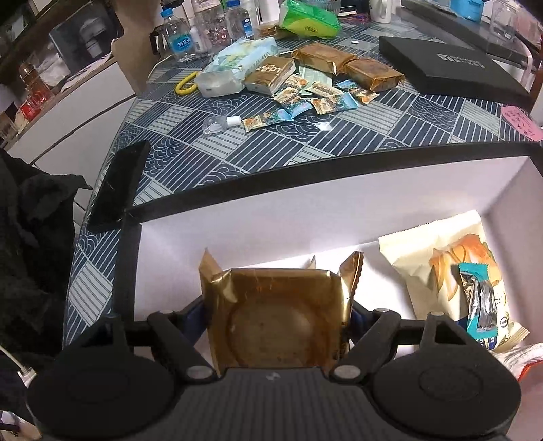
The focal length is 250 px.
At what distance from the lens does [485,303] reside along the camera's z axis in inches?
4.63

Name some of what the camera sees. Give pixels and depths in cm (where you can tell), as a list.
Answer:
- small clear bottle (217,126)
- gold-wrapped pastry packet (275,326): 10.9 cm
- tissue pack (238,64): 32.1 cm
- phone (119,183): 30.9 cm
- black-rimmed box (305,176): 13.0 cm

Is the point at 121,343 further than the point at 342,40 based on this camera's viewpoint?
No

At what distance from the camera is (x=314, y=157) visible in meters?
0.275

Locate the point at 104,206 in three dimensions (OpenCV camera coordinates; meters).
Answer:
(-0.232, -0.044, 0.293)

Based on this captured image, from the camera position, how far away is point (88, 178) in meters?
0.867

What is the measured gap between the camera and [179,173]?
305 millimetres

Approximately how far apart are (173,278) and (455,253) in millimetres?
197

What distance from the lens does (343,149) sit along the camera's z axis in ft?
0.897

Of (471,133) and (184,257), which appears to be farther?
(471,133)

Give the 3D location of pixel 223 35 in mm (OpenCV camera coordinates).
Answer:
(-119, -492, 460)

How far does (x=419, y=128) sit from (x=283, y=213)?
0.259 metres

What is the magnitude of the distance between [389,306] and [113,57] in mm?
853

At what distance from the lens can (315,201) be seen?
146mm

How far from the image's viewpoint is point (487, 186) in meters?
0.147

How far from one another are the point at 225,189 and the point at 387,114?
0.282 meters

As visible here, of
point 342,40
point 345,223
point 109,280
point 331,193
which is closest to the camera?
point 331,193

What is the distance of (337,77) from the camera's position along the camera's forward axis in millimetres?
347
